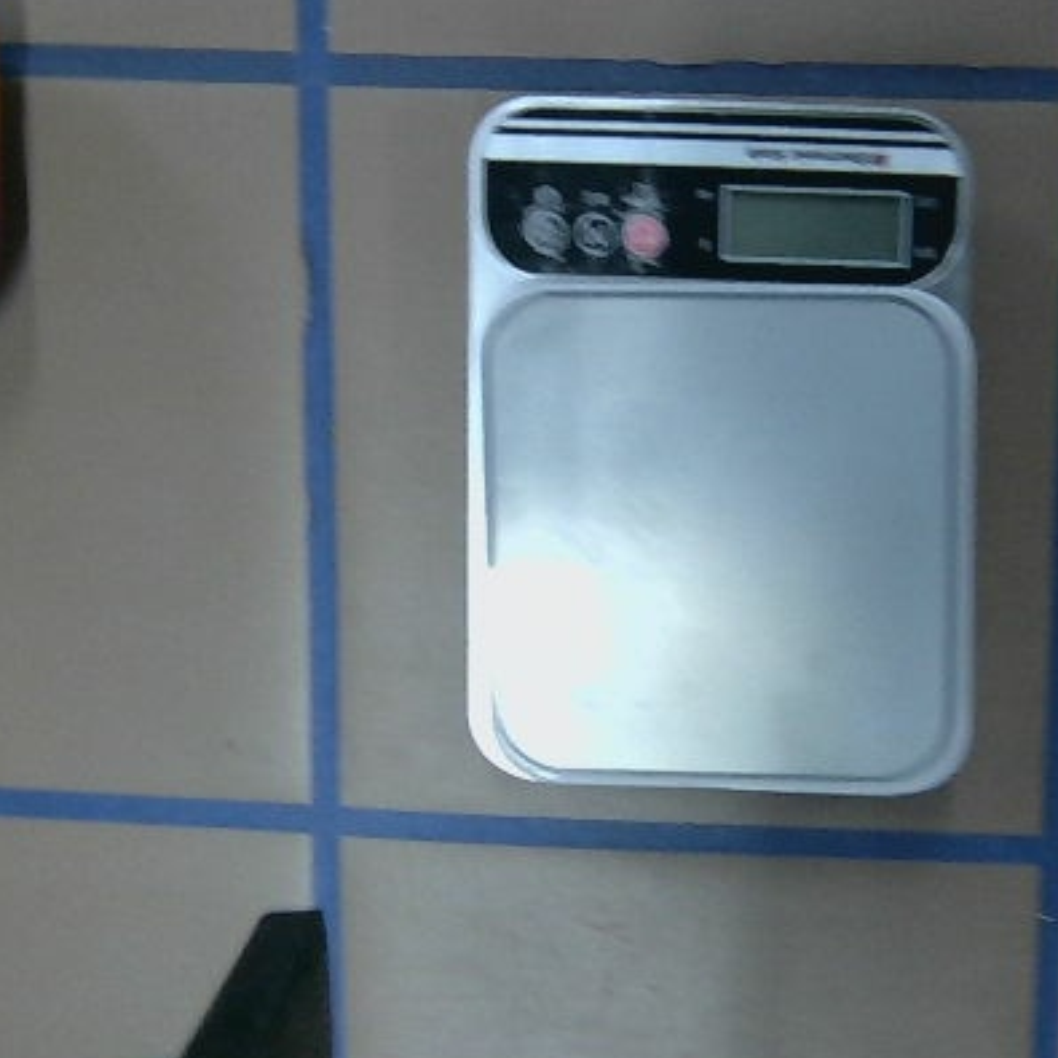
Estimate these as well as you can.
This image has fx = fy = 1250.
Looking through the camera, the scale is about 36.5 centimetres away.
The scale has a width of 14.8 centimetres.
